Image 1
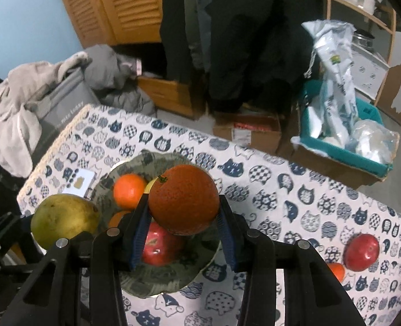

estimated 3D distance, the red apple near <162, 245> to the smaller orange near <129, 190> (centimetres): 10.9
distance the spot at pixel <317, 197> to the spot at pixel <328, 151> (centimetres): 17.3
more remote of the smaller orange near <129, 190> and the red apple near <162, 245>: smaller orange
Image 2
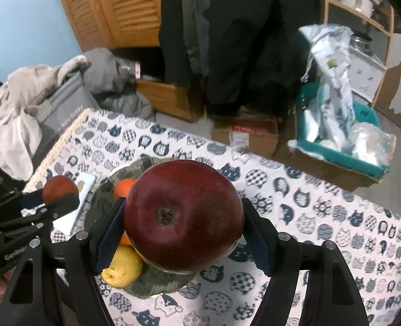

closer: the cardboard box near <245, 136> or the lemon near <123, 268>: lemon
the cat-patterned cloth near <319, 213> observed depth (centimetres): 26.6
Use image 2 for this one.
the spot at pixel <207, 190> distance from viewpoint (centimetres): 8.8
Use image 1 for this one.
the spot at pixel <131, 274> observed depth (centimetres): 24.1
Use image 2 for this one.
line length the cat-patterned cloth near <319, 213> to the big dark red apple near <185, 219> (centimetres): 30.4
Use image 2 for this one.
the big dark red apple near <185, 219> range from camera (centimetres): 8.1
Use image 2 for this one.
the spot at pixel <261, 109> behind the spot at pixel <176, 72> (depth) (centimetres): 20.6
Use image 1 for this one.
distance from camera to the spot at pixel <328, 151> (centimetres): 36.3
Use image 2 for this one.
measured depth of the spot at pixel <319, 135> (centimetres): 43.3
